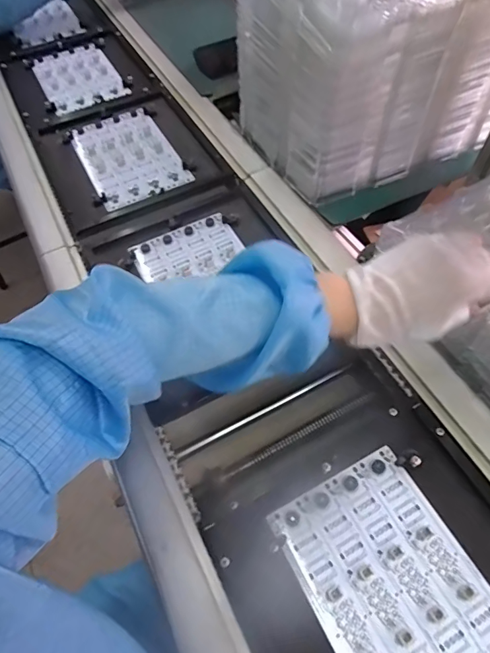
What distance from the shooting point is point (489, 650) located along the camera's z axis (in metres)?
0.32

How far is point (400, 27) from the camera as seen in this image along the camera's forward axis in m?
0.42

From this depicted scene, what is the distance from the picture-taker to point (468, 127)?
0.60m

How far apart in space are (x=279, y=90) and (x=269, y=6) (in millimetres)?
86

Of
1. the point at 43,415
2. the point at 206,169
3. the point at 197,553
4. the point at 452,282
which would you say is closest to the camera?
the point at 43,415

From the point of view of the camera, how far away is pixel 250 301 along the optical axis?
1.035ft

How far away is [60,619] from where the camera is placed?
0.24 metres

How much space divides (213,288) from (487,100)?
1.721ft

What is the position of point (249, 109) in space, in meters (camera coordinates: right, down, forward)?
(0.007, -0.316, 0.619)

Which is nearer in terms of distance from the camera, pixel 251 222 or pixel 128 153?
pixel 251 222

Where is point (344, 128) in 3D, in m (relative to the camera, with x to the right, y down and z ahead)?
(0.114, -0.227, 0.487)

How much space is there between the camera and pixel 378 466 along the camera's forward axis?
0.39 metres

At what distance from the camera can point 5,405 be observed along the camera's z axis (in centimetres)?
23.1

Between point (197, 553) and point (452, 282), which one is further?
point (197, 553)

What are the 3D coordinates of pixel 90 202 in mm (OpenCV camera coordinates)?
(-214, -172, 591)

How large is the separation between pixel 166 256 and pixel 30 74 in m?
0.56

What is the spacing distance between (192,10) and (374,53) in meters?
0.77

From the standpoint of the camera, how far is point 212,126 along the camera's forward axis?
67.4 cm

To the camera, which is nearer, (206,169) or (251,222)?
(251,222)

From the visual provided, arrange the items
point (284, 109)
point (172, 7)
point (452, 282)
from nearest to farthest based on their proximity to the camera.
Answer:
point (452, 282) → point (284, 109) → point (172, 7)

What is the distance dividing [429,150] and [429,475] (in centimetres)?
43.5

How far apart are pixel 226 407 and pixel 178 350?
0.781ft

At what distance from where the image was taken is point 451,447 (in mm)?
408
